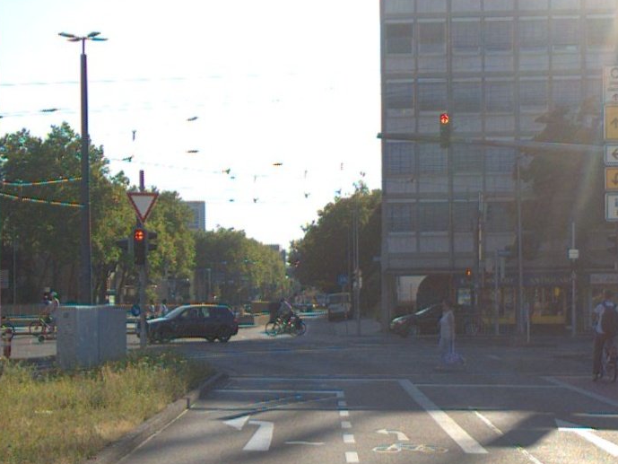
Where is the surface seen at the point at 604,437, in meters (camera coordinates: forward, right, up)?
(16.73, 3.45, -2.28)

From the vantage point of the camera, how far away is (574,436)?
1669 cm

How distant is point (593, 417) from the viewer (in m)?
19.6

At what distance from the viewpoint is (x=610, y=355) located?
29348mm

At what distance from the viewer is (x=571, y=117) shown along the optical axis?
77.4 m

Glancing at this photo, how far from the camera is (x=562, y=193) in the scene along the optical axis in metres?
77.2

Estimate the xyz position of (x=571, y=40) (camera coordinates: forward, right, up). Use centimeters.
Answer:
(7744, 1406, 971)

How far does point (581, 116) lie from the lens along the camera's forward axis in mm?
71664

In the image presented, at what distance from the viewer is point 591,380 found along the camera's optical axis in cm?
2866

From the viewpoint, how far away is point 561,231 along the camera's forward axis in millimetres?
72955

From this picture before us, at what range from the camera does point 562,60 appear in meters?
77.5
